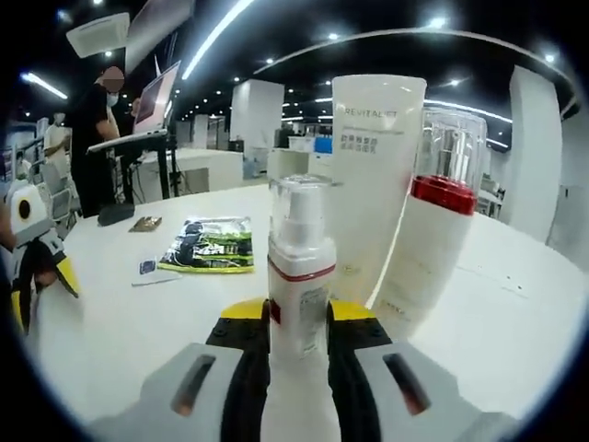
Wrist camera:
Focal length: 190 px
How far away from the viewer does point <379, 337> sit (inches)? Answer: 2.6 in
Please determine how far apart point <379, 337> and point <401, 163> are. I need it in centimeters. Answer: 8.6 cm
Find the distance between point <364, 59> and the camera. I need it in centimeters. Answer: 266.9 cm
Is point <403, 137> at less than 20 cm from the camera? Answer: yes
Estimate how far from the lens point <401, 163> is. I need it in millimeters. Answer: 91 mm
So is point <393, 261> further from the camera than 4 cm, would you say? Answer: yes
